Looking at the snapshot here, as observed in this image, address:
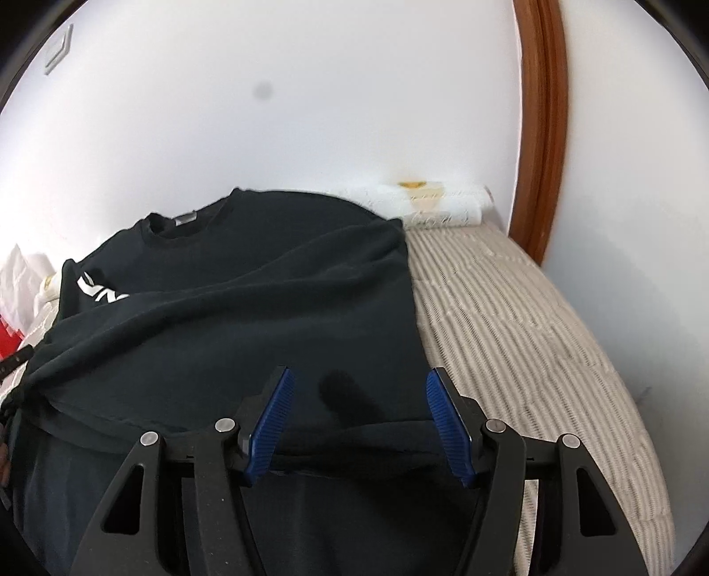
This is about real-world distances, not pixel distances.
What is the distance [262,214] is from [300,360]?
203 millimetres

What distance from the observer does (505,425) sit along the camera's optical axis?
2.74 inches

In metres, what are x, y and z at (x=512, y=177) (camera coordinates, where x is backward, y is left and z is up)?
(-0.372, -0.260, 0.209)

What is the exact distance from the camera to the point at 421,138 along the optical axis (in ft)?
1.092

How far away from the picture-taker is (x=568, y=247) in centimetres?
33.5

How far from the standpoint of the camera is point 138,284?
0.835 ft

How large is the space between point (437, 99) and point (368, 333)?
1.134 feet

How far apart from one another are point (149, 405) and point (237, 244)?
0.197m

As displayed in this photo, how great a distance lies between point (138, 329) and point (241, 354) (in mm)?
96

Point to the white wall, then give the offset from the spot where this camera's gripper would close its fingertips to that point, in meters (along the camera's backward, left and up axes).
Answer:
[310, 111], offset (-0.171, 0.065, 0.292)

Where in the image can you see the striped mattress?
(523,328)

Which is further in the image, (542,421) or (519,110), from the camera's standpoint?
(519,110)

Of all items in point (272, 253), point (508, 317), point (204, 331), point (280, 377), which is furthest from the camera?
point (272, 253)

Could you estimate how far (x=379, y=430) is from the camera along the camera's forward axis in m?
0.124

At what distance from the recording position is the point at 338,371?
0.152 meters

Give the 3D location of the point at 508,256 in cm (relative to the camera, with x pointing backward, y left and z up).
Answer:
(-27.9, -17.3, 5.1)

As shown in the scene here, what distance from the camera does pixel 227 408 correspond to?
0.434 ft

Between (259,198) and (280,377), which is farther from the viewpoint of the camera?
(259,198)

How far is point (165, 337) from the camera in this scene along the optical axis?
0.162 m

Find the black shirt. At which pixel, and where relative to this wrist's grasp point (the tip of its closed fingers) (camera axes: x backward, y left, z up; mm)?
(248,310), offset (-48, 76, 30)
